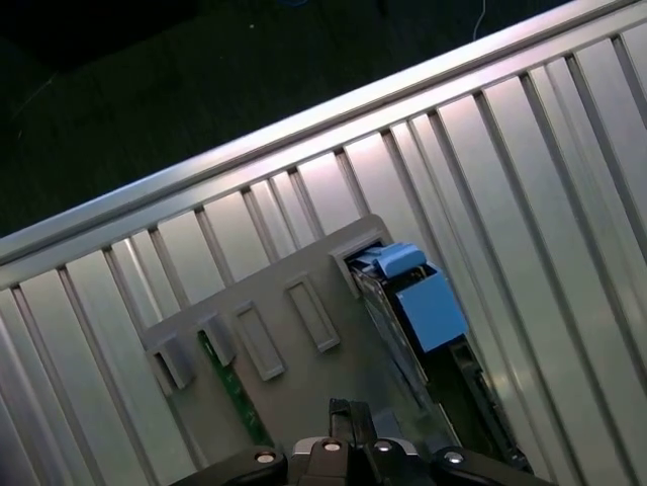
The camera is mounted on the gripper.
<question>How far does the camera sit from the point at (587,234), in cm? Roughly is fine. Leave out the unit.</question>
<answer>32</answer>
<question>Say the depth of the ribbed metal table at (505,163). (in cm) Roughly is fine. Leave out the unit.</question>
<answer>32</answer>
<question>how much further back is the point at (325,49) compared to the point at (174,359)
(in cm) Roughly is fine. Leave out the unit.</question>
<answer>83</answer>
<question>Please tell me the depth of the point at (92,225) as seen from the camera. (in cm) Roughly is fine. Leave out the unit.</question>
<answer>32</answer>
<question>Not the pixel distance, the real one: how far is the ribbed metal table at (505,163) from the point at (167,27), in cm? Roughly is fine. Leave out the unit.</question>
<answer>113</answer>
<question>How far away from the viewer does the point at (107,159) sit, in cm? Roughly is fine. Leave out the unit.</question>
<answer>110</answer>
